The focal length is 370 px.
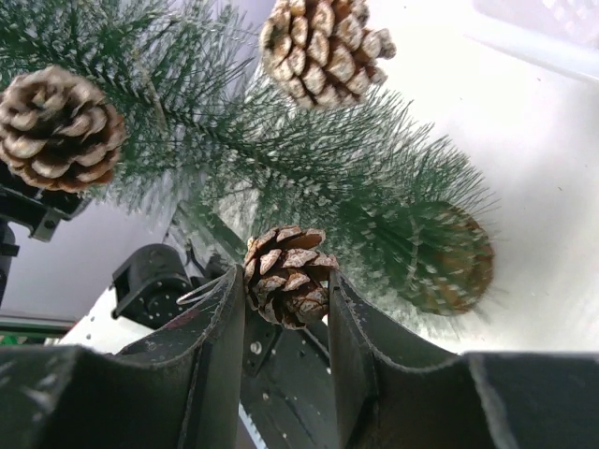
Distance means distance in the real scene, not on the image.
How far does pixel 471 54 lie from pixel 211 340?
339 mm

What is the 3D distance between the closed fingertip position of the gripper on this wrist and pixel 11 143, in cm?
15.4

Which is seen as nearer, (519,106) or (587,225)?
(587,225)

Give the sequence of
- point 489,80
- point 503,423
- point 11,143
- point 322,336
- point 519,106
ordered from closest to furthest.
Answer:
point 503,423
point 11,143
point 519,106
point 489,80
point 322,336

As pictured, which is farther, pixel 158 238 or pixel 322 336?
pixel 158 238

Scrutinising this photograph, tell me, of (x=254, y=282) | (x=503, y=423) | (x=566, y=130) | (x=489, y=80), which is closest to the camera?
(x=503, y=423)

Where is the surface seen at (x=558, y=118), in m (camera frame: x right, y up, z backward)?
(0.180, 0.076, -0.252)

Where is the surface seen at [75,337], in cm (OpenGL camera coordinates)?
(-24.3, -11.9, -39.4)

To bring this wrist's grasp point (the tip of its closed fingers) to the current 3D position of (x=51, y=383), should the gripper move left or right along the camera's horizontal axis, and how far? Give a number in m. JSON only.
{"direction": "left", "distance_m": 0.018}

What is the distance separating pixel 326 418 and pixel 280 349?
3.58 inches

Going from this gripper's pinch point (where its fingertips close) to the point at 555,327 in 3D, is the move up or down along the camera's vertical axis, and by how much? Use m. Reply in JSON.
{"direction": "down", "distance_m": 0.042}

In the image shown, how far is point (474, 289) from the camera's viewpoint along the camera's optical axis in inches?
10.42

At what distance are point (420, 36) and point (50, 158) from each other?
34.3 cm

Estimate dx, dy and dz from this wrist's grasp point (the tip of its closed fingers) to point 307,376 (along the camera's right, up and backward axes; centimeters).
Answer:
(1.2, -12.7, -21.1)

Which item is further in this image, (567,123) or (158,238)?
(158,238)

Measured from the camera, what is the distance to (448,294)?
0.902ft

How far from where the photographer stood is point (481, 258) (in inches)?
10.47

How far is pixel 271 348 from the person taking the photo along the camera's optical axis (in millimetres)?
406

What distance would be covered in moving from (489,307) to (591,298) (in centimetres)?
5.8

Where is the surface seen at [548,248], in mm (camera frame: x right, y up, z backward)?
(163, -14, -237)

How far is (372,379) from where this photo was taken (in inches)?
2.69

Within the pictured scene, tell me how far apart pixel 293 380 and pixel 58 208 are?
0.867 feet

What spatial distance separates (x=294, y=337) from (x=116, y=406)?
36.0 cm

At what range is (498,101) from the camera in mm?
287

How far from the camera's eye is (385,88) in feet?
1.258

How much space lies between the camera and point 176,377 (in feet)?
0.173

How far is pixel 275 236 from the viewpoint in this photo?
14.5 cm
